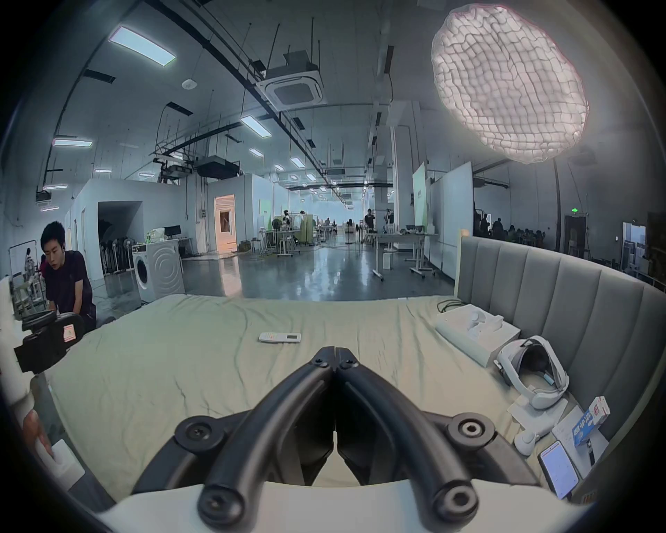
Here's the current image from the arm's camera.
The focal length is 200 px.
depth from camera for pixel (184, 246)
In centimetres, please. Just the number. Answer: 604
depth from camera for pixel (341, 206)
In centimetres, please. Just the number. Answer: 703
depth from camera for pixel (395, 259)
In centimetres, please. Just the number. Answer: 484
